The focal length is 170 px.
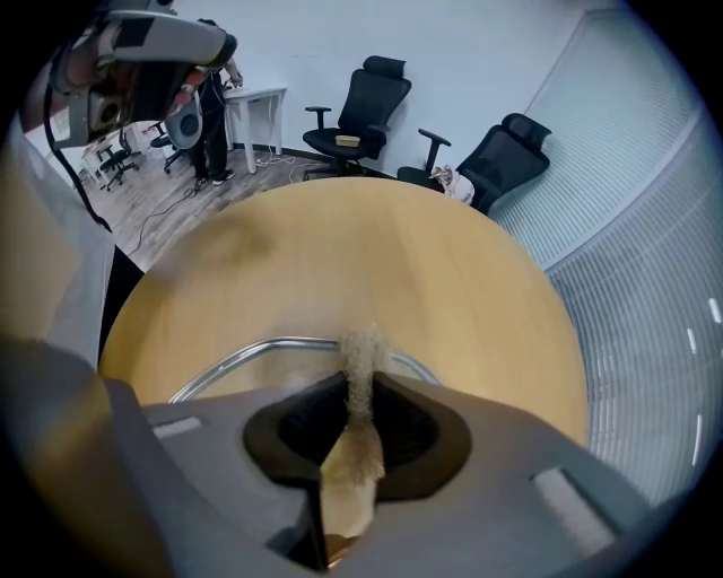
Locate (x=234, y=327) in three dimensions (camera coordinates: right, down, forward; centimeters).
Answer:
(-11.3, 3.6, 12.7)

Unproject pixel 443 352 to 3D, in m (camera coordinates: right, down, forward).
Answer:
(0.086, 0.070, 0.167)

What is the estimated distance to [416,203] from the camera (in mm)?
284

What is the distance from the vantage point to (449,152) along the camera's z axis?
1215 millimetres

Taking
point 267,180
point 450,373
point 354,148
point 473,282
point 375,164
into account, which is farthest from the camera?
point 375,164

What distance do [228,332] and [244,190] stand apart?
66.22 inches

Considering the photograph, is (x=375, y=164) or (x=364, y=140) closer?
(x=364, y=140)

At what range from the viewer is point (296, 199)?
217mm

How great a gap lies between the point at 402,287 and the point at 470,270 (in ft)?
0.444

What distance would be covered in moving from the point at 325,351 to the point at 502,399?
22.6 cm

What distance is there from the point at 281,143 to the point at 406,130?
138.6 centimetres

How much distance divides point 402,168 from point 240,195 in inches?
52.16

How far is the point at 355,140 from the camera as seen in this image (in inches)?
39.19

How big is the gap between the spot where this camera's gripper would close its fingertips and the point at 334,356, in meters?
0.035

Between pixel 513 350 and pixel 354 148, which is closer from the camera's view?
pixel 513 350

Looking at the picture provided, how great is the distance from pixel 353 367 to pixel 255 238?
0.564 feet

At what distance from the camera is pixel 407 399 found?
6.6 centimetres

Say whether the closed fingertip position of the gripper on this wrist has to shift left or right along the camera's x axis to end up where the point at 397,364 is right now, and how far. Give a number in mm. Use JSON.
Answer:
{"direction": "right", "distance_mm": 38}

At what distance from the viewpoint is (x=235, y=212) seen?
0.600 ft

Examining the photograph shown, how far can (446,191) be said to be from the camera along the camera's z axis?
0.985m

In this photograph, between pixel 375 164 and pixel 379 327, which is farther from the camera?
pixel 375 164

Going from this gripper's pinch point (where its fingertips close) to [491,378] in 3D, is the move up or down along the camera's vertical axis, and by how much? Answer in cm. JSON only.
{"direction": "down", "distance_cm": 6.0}

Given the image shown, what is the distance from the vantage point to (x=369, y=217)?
234 mm

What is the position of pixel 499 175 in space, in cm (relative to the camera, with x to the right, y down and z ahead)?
(83.8, -68.7, 76.4)

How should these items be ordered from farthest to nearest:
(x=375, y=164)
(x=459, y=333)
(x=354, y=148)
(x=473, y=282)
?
(x=375, y=164), (x=354, y=148), (x=473, y=282), (x=459, y=333)

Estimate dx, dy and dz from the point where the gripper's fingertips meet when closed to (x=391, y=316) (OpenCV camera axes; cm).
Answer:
(3.6, -2.3, 6.5)

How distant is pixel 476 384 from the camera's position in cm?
15.9
